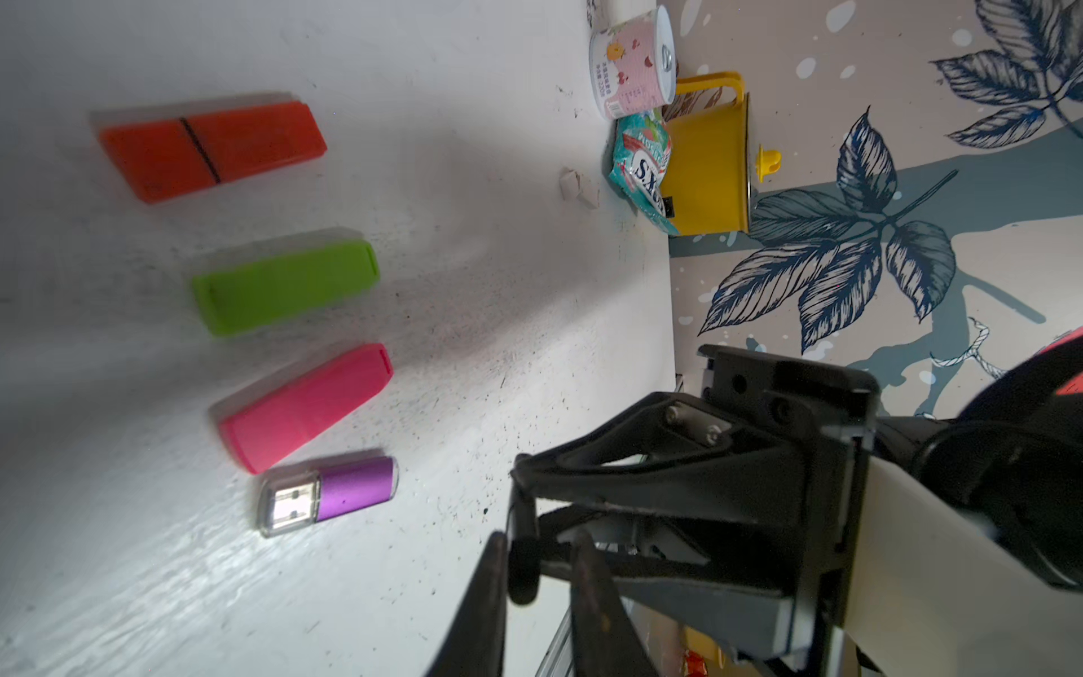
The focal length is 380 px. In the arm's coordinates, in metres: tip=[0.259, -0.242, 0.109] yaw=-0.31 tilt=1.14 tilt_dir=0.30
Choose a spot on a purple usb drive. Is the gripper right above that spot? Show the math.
Purple usb drive: pixel (351, 488)
Where the gripper would land: (333, 491)
Gap right in the picture ~ 0.007 m
Gap up in the picture ~ -0.001 m
Picture right, in the arm's axes = (cos(yaw), sin(yaw)) = (cos(-0.31), sin(-0.31)) = (0.952, -0.305)
Picture up, in the arm's axes = (-sin(yaw), cos(yaw)) = (0.305, 0.952)
Move = gap right * picture right + gap up * picture up = 0.007 * (0.952, -0.305) + (-0.001) * (0.305, 0.952) = (0.006, -0.003) m
New position = tip + move = (0.259, -0.242) + (0.006, -0.003) = (0.265, -0.245) m
Length of the move = sqrt(0.006**2 + (-0.003)**2) = 0.007 m
Lined up (within 0.02 m)? 0.007 < 0.02, so yes
